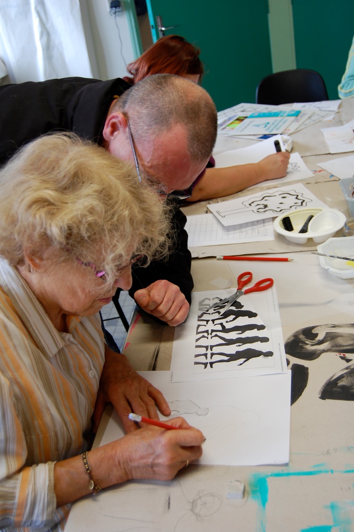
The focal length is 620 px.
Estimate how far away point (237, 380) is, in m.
1.015
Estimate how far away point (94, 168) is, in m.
0.891
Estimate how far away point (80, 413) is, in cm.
100.1
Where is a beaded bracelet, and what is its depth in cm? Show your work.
Location: (88, 471)
Edges: (82, 452), (95, 494)
Apparent span = sqrt((95 - 82)^2 + (494 - 452)^2) = 44 px
Actual span: about 6.3 cm
Depth = focal length * actual span / apparent span = 620 * 6.3 / 44 = 88.8 cm
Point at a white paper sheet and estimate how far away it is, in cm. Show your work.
Location: (228, 417)
Edges: (114, 414), (289, 425)
Apparent span = sqrt((289 - 114)^2 + (425 - 414)^2) = 175 px
Actual span: about 27.3 cm
Depth = focal length * actual span / apparent span = 620 * 27.3 / 175 = 96.7 cm
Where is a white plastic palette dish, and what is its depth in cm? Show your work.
Location: (315, 225)
Edges: (274, 228), (345, 220)
Apparent span = sqrt((345 - 274)^2 + (228 - 220)^2) = 71 px
Actual span: about 15.3 cm
Depth = focal length * actual span / apparent span = 620 * 15.3 / 71 = 133.6 cm
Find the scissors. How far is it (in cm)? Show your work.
Location: (241, 292)
Edges: (206, 311), (270, 277)
Apparent span = sqrt((270 - 206)^2 + (311 - 277)^2) = 72 px
Actual span: about 14.1 cm
Depth = focal length * actual span / apparent span = 620 * 14.1 / 72 = 121.4 cm
